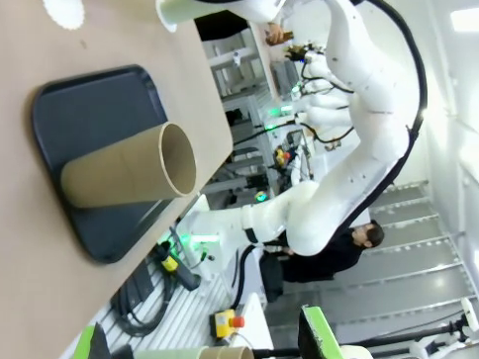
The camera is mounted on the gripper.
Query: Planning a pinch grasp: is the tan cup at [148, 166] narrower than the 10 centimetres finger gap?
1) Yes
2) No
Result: 1
